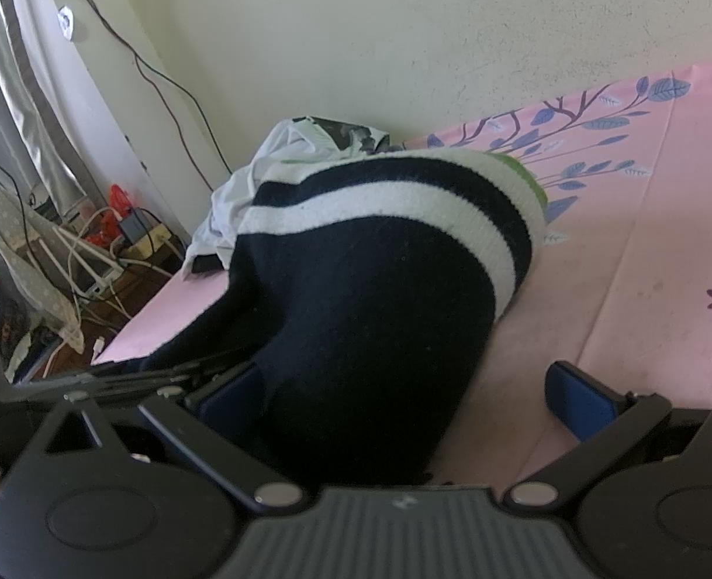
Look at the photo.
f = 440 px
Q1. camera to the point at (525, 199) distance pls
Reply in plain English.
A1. It's 6.8 inches away.

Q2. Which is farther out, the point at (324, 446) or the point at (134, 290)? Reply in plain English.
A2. The point at (134, 290), I'd say.

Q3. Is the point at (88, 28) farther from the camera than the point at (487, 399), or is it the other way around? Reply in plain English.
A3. The point at (88, 28) is the farther one.

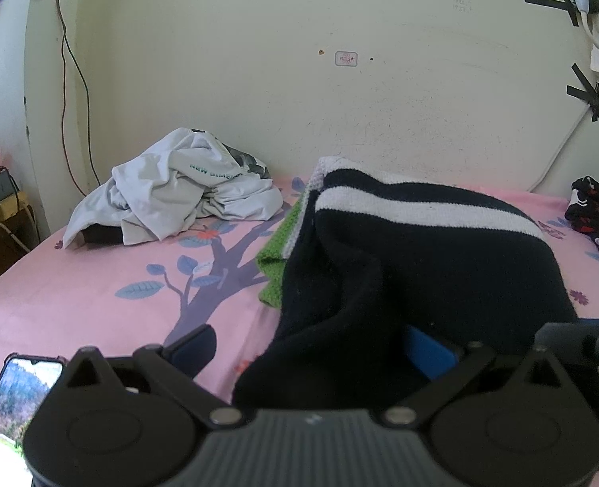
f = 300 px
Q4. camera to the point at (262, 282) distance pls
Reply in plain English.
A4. It's 9.5 inches away.

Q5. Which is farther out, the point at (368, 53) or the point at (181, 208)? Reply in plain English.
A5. The point at (368, 53), I'd say.

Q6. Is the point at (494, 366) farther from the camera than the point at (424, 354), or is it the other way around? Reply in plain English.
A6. The point at (424, 354) is the farther one.

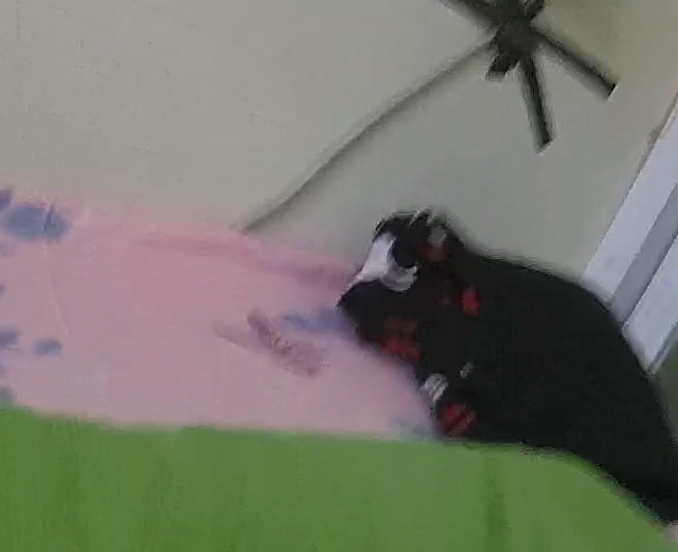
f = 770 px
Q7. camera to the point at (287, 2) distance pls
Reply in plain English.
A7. It's 18.7 inches away.

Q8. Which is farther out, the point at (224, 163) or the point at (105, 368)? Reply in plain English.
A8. The point at (224, 163), I'd say.

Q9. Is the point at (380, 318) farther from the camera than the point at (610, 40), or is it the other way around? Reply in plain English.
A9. The point at (610, 40) is the farther one.

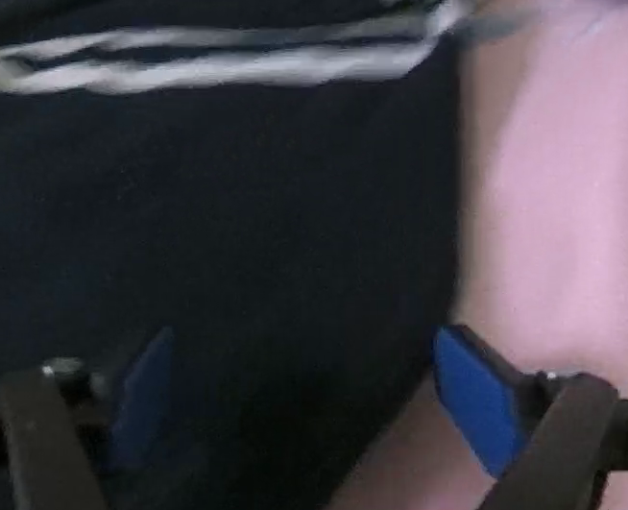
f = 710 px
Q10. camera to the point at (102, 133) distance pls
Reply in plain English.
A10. It's 11.2 inches away.

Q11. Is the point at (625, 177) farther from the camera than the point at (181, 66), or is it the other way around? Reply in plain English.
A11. The point at (181, 66) is the farther one.

